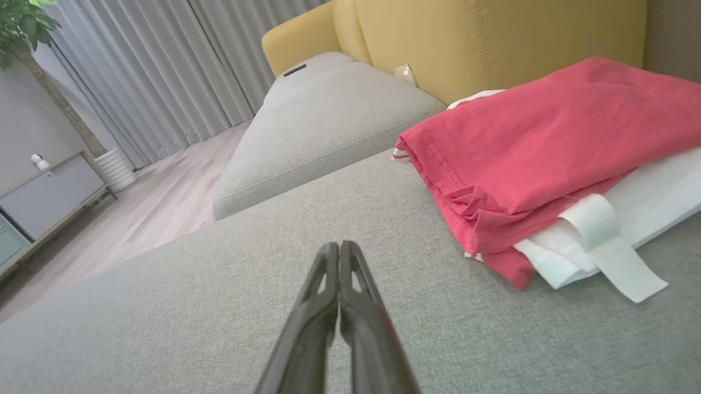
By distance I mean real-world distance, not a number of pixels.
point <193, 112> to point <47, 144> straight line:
138 centimeters
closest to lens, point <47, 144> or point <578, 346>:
point <578, 346>
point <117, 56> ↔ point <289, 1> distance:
185 centimeters
